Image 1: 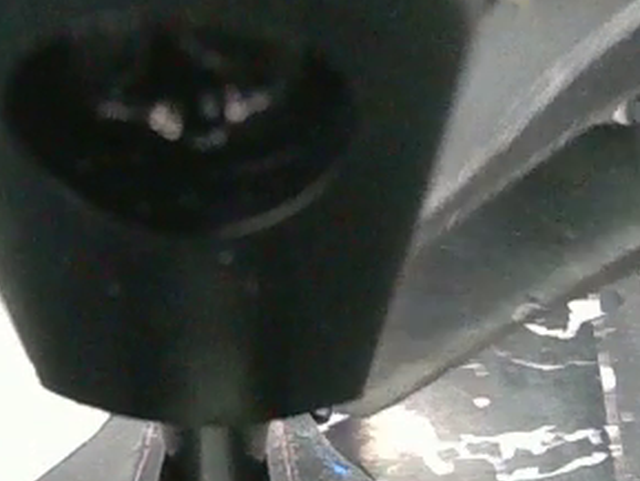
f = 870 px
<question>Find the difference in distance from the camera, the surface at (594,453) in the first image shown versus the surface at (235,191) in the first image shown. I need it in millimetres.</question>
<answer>282 mm.</answer>
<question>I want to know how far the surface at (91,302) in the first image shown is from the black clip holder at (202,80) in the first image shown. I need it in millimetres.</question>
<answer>22 mm.</answer>
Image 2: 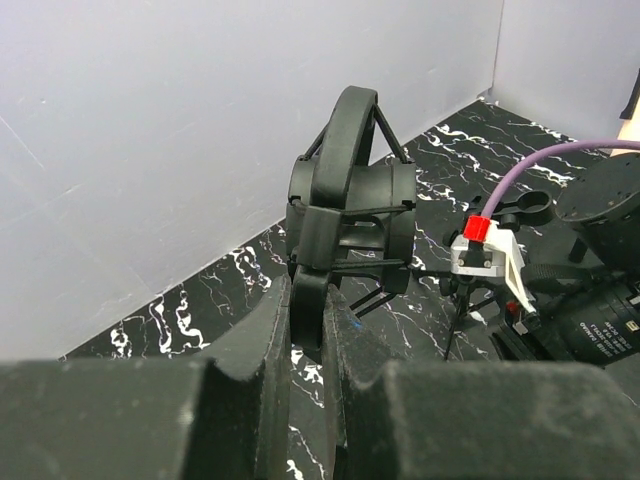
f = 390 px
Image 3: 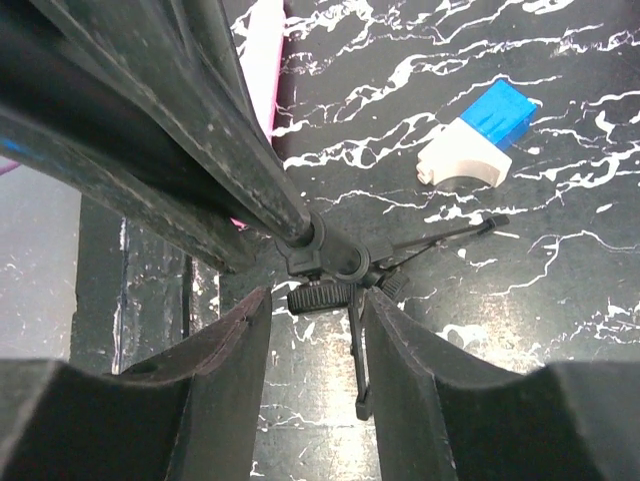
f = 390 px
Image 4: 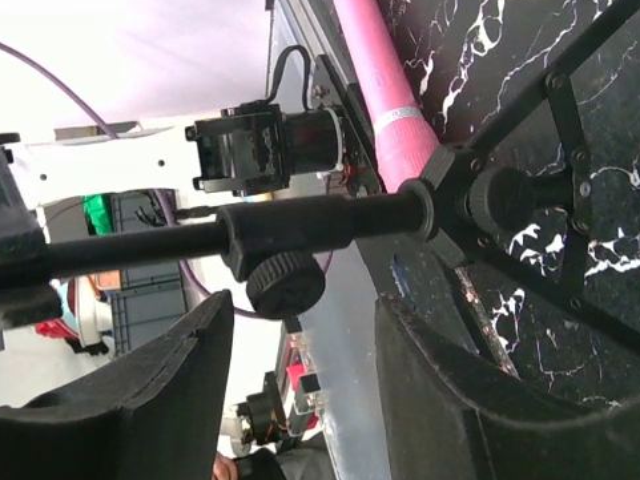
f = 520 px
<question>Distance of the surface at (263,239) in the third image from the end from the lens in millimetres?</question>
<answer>697 mm.</answer>
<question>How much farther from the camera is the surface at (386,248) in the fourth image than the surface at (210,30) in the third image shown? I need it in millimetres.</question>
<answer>399 mm.</answer>
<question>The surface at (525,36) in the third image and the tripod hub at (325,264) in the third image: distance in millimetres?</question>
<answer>285 mm.</answer>
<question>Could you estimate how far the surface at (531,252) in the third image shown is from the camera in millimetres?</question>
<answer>266 mm.</answer>
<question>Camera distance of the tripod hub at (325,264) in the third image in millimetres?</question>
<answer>132 mm.</answer>
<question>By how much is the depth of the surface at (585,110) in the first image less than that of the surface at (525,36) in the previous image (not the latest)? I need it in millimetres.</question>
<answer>156 mm.</answer>
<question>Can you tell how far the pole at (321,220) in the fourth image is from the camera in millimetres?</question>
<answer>160 mm.</answer>
